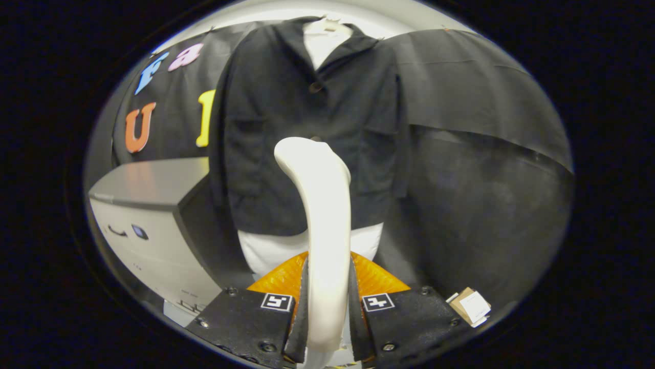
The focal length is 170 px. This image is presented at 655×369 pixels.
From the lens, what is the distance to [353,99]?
10.56 inches

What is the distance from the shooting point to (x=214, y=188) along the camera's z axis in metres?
0.256

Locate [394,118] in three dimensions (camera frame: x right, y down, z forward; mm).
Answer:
(131, -165, 302)

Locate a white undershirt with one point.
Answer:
(266, 251)

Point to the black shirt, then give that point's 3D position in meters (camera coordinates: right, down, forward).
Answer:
[307, 128], at (-0.042, -0.115, 0.263)

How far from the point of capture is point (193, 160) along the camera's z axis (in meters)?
0.327

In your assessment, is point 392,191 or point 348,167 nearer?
point 348,167

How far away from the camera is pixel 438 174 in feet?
1.739

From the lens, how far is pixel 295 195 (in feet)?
0.938

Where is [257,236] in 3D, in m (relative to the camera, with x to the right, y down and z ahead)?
(-0.143, 0.107, 0.278)

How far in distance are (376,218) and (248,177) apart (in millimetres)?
284

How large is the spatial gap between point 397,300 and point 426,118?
0.658 m

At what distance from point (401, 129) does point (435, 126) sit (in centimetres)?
28.2

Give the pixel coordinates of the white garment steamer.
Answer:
[322,225]

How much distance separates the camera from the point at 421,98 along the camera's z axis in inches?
19.09

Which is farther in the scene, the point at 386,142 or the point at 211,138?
the point at 386,142

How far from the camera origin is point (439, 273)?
52.8cm

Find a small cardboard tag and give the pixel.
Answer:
[471,306]

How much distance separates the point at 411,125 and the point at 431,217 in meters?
0.446

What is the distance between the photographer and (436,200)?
55.4 centimetres

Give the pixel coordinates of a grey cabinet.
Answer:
[148, 205]

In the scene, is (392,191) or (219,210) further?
(392,191)
